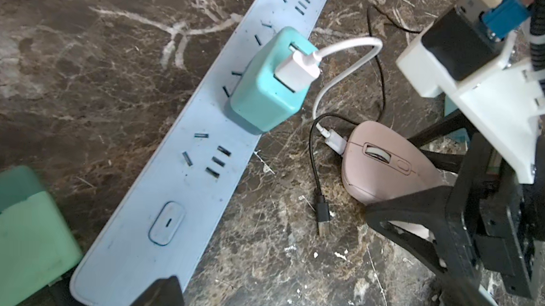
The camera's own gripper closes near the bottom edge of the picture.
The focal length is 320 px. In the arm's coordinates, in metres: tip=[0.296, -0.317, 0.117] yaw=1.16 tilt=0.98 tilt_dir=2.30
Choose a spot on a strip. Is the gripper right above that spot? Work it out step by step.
Strip: at (202, 147)
Going straight down, the gripper lands at: (208, 275)
Offset right in the image ≈ -0.018 m
Offset up in the image ≈ 0.060 m
Image right, in the arm's axes = (cos(yaw), sin(yaw)) = (cos(1.16), sin(1.16)) = (0.399, 0.917)
Image up, in the arm's axes = (-sin(yaw), cos(yaw)) = (-0.917, 0.399)
Move = offset right * image right + offset up * image up = -0.018 * (0.399, 0.917) + 0.060 * (-0.917, 0.399) = (-0.062, 0.007) m
Target = tip + move = (0.296, -0.317) + (-0.062, 0.007) = (0.234, -0.310) m
Distance to move = sqrt((-0.062)^2 + 0.007^2) = 0.062 m
Lined up (within 0.02 m)? 0.062 >= 0.02, so no
